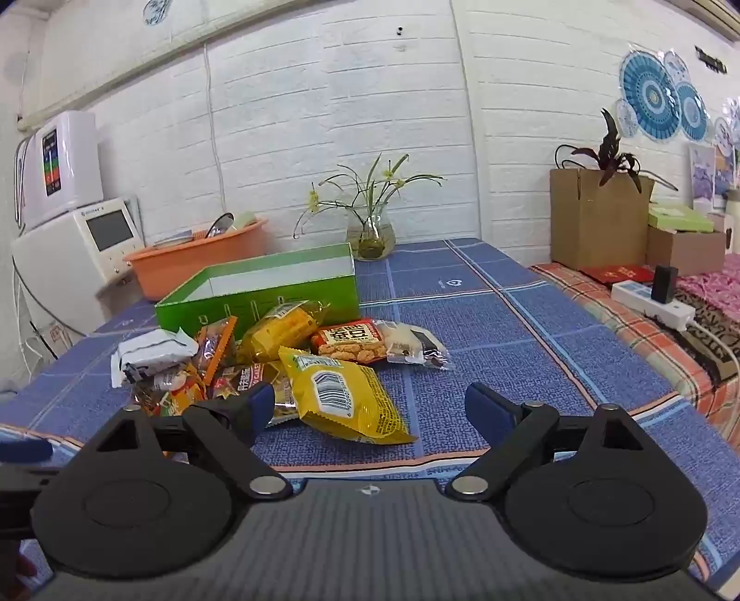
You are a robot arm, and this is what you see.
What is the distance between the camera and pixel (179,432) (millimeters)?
Roughly 75 mm.
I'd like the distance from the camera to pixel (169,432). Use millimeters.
74 mm or so.
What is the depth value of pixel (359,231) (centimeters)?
Pixel (359,231) sits about 74.7 cm away.
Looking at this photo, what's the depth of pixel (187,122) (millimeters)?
Maybe 746 mm.
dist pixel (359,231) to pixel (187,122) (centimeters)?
Around 57.6 cm.
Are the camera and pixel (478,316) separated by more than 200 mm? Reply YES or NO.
YES
